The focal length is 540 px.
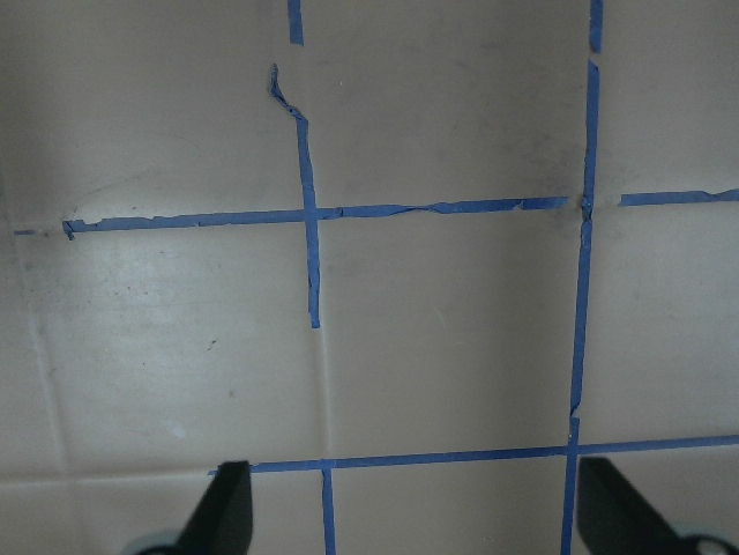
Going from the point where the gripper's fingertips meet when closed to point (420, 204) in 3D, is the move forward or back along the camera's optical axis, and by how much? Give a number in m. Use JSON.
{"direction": "forward", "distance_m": 0.281}

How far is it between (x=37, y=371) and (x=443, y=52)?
43.0 cm

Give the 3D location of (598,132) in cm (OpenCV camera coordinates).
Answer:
(18.3, -11.7, 43.3)

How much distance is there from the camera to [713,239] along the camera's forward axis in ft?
1.501

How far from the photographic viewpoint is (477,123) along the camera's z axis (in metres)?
0.428

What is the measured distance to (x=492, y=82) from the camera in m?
0.421

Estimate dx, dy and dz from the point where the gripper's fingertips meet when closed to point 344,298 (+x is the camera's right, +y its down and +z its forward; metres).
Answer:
(-0.035, -0.039, 0.298)

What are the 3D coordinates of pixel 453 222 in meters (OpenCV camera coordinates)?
(0.067, -0.046, 0.446)

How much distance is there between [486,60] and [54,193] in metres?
0.357

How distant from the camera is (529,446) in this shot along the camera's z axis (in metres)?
0.498

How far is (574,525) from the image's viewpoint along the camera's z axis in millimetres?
521

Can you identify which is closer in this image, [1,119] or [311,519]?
[1,119]

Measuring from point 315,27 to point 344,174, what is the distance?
0.365ft

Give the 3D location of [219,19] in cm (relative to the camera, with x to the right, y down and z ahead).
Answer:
(-11.4, -19.4, 40.3)

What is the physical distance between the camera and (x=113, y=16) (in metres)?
0.400

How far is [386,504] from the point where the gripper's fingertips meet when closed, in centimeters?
38.2

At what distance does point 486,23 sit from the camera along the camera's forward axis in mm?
411

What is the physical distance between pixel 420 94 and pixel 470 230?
11.6 cm

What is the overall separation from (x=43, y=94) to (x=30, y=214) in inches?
3.73

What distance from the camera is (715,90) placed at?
0.429 metres

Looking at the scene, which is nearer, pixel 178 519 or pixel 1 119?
pixel 1 119

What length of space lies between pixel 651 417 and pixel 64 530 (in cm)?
55.8

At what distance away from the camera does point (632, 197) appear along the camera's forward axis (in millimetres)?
446

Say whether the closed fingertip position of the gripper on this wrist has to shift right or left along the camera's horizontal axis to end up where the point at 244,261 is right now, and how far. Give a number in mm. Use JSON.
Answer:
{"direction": "left", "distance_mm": 118}
